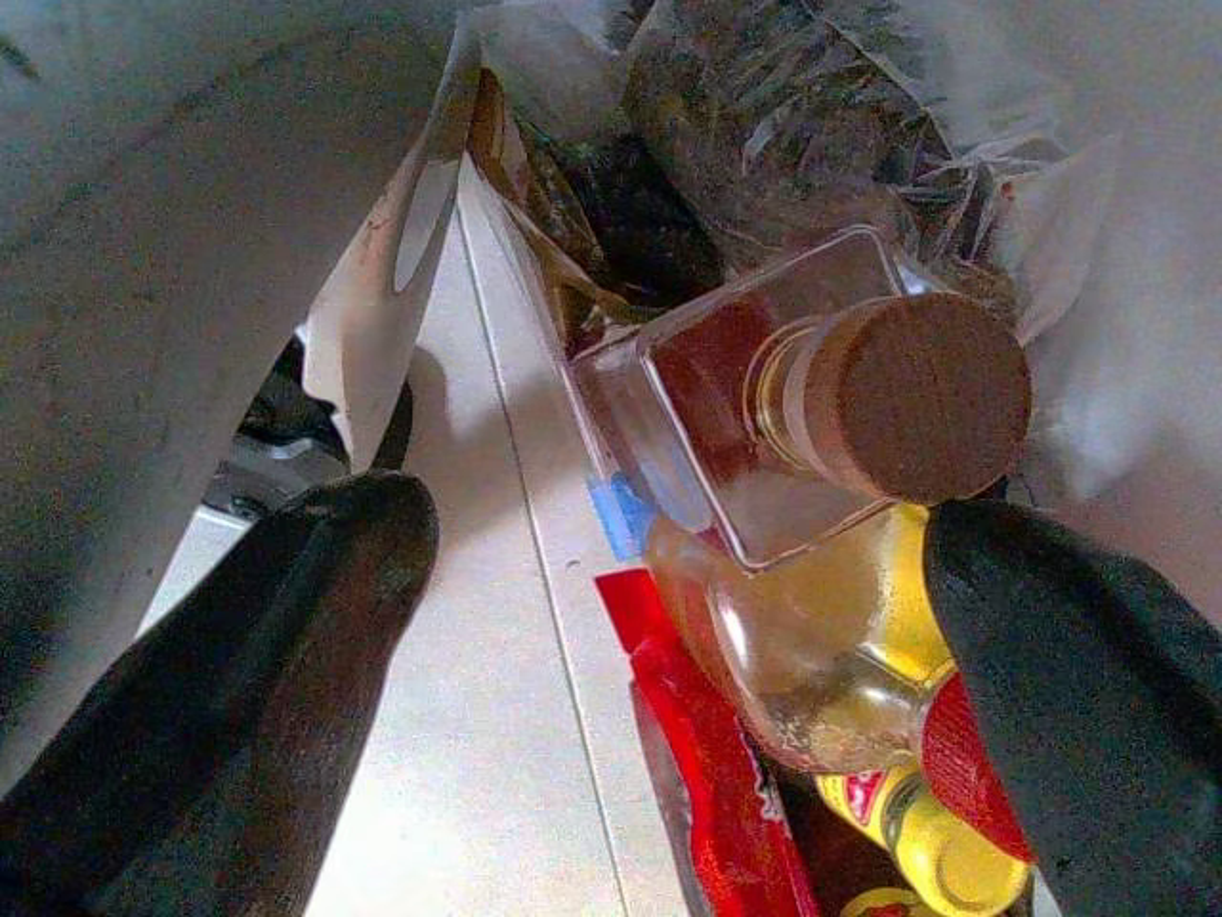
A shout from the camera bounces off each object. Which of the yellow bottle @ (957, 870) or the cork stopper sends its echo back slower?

the yellow bottle

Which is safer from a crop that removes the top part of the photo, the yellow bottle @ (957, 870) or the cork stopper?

the yellow bottle

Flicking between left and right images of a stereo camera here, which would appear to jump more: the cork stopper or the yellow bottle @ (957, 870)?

the cork stopper

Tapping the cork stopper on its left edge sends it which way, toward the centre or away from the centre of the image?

away from the centre

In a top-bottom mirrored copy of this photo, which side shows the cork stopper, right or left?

right

